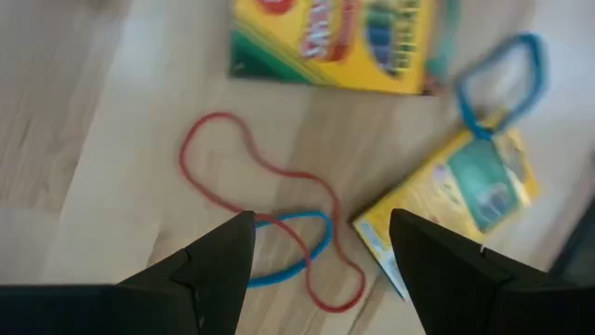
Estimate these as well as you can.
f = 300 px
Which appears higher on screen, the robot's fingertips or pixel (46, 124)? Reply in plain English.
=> In the photo, pixel (46, 124) appears higher than the robot's fingertips.
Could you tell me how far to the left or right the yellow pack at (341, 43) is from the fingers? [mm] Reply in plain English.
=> The left-right offset of the yellow pack at (341, 43) with respect to the end effector is 9mm to the right.
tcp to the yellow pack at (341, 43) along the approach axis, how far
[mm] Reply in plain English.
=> In the gripper's forward direction, the gap from the tips to the yellow pack at (341, 43) measures 55mm.
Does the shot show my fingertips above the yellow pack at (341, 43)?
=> No.
